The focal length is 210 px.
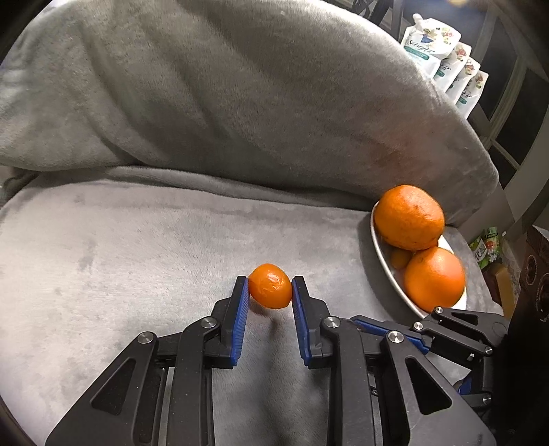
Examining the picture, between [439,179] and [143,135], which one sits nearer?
[143,135]

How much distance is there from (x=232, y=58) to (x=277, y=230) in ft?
0.474

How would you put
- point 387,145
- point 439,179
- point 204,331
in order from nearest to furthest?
point 204,331 < point 387,145 < point 439,179

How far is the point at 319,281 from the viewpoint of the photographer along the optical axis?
16.6 cm

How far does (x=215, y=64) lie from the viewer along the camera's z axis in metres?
0.106

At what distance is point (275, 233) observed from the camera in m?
0.185

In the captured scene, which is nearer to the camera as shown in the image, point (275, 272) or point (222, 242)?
point (275, 272)

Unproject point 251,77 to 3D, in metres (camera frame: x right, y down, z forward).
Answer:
(-0.013, -0.104, 0.118)

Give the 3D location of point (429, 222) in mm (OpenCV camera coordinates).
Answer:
(135, -5, 142)

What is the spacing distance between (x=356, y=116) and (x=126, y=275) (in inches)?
8.38

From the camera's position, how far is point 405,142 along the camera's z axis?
16.9 cm

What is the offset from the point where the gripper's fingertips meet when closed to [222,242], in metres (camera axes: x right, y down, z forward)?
(-0.037, -0.024, 0.031)

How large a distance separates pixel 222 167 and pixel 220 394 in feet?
0.595

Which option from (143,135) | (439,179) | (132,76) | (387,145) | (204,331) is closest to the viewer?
(204,331)

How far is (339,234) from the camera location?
0.689 ft

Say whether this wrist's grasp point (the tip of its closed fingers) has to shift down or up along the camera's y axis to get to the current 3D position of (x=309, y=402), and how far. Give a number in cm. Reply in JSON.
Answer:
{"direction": "down", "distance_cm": 7.9}

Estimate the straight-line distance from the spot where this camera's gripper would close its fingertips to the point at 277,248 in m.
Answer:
0.048

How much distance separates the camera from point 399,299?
17.8cm

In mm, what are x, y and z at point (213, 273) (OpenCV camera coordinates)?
(-40, 32, 142)

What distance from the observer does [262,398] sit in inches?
3.84

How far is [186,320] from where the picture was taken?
0.380ft

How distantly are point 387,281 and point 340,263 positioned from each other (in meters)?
0.059

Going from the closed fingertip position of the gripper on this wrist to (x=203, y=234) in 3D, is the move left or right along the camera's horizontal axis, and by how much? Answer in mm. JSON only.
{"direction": "left", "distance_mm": 52}

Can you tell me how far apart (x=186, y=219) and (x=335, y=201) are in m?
0.166

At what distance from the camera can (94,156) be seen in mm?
137

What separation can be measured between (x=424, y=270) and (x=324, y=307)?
0.128 meters

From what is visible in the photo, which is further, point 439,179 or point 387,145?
point 439,179
